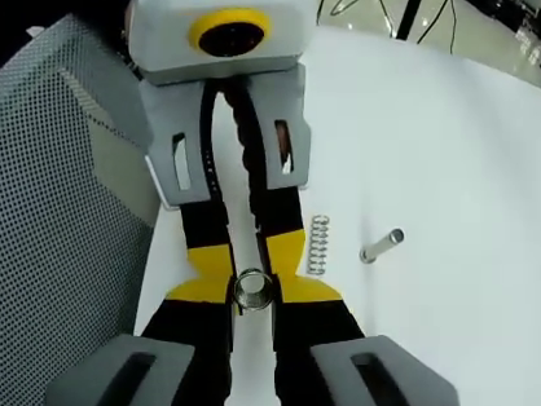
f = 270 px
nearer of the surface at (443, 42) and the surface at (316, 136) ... The surface at (316, 136).
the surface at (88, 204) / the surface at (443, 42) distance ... 2664mm.
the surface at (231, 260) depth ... 137mm.
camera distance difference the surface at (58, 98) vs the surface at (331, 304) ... 65mm.
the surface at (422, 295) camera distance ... 223mm.
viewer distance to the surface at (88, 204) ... 196mm.
